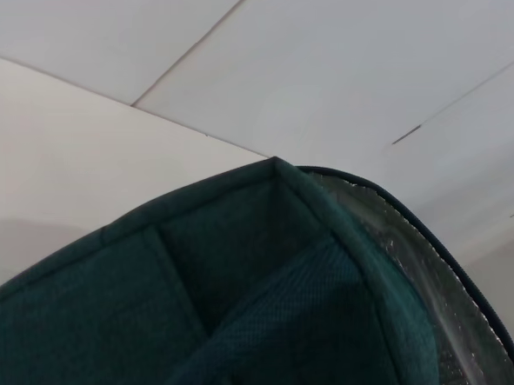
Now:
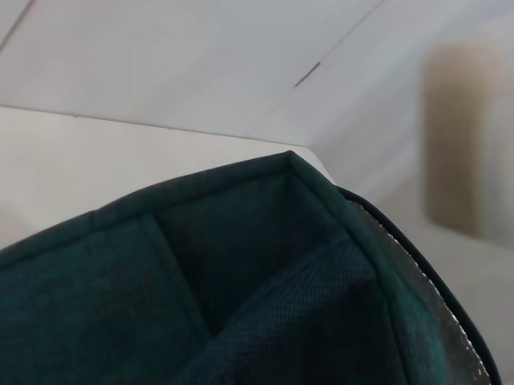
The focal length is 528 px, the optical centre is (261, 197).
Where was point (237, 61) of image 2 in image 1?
[350, 111]
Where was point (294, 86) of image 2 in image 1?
[392, 143]
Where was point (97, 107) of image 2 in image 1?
[225, 131]
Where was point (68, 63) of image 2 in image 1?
[216, 88]
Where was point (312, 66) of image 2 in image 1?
[413, 127]
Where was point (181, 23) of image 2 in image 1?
[313, 70]
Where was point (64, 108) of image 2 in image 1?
[200, 126]
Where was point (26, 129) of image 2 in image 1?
[170, 138]
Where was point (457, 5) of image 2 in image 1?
out of view
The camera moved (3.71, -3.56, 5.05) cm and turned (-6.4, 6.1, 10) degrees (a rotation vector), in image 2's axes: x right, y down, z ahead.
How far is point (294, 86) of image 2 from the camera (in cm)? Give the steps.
Match in image 1: (392, 143)
Lens distortion: small
Without the rotation = (392, 143) rotated by (6.4, -6.1, -10) degrees = (319, 67)
Shift in x = 319 − 294 = 25 px
Pixels from centre = 319 − 261 = 58 px
Depth = (focal length × move right − pixels from centre × move ahead) ÷ shift = (528 × 3.71 − 58 × 5.05) ÷ 25 = (1958.88 − 292.9) ÷ 25 = 1665.98 ÷ 25 = 66.6 cm
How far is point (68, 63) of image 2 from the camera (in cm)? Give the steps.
Match in image 1: (216, 88)
Lens distortion: small
Without the rotation = (216, 88) rotated by (6.4, -6.1, -10) degrees = (132, 38)
Shift in x = 132 − 68 = 64 px
Pixels from centre = 132 − 261 = -129 px
Depth = (focal length × move right − pixels from centre × move ahead) ÷ shift = (528 × 3.71 − (-129) × 5.05) ÷ 64 = (1958.88 − (-651.45)) ÷ 64 = 2610.33 ÷ 64 = 40.8 cm
